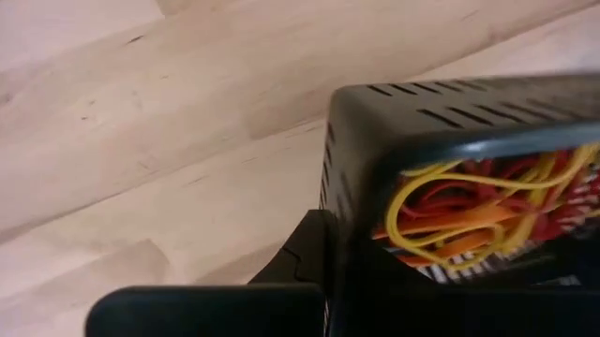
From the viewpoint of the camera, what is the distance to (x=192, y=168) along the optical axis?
221mm

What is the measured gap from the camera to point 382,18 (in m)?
0.209

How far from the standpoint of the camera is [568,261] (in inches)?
5.70

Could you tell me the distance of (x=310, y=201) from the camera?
278 mm

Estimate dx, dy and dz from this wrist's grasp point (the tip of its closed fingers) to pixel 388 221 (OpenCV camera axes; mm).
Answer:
(24, 1, 8)

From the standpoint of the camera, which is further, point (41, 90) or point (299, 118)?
point (299, 118)

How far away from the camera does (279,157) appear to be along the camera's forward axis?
0.792 feet

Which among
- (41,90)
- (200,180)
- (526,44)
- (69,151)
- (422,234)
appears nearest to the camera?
(422,234)

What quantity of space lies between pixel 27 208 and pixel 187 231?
0.339 ft

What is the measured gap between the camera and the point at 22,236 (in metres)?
0.204

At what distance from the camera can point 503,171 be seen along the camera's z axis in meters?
0.124

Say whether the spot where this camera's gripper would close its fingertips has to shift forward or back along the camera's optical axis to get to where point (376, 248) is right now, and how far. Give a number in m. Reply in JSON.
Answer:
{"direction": "back", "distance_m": 0.034}

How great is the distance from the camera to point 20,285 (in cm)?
22.3

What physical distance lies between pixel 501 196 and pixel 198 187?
192 millimetres

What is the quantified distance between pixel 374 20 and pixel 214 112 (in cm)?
12.7

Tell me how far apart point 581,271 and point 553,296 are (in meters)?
0.152

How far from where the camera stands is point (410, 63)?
235 millimetres

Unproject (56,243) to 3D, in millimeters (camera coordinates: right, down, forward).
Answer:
(-173, 52, 215)

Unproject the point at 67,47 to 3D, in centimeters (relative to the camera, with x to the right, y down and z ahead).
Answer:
(-12.2, -6.6, 15.9)

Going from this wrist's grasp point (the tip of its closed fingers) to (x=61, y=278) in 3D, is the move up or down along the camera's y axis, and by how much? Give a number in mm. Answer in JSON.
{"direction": "down", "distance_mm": 64}

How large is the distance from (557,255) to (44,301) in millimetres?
344

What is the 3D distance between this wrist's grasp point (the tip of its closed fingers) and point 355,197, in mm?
45

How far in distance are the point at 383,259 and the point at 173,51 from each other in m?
0.169

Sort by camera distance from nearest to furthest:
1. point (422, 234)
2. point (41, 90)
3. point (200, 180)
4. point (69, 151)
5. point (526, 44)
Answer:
point (422, 234)
point (41, 90)
point (69, 151)
point (200, 180)
point (526, 44)

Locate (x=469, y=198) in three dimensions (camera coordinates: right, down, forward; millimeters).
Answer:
(72, 12, 127)

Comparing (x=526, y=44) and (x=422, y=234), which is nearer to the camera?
(x=422, y=234)
